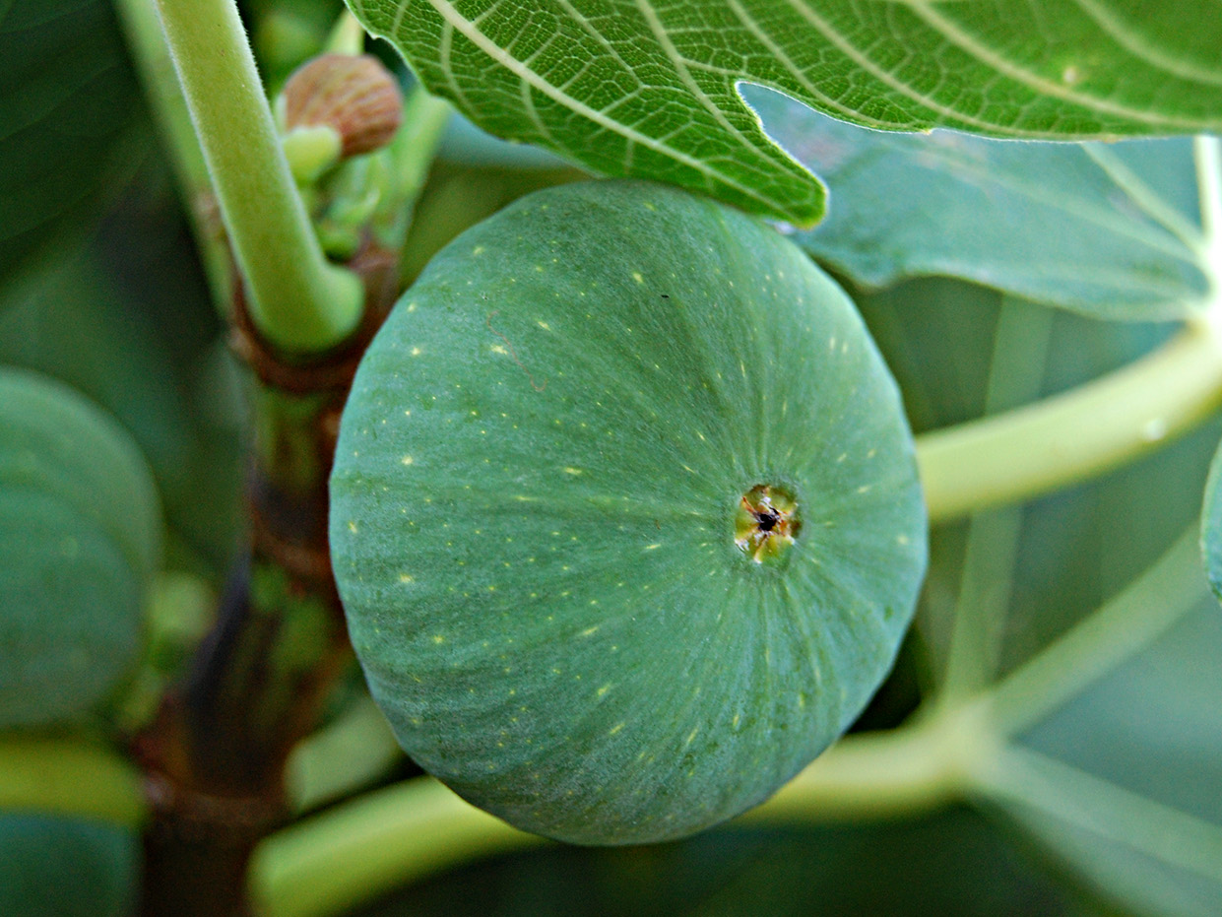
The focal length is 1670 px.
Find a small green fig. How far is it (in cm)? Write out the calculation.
Position in the image: (623, 513)
Edges: (617, 838), (629, 182)
Apparent span = sqrt((629 - 617)**2 + (838 - 182)**2) = 656 px
Real span ~ 4.4 cm
Distance from the camera = focal length * real span / apparent span = 1670 * 4.4 / 656 = 11.2 cm
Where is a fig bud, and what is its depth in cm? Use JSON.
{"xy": [344, 100], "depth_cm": 12.8}
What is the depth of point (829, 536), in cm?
11.8
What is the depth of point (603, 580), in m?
0.109
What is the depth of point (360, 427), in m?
0.113
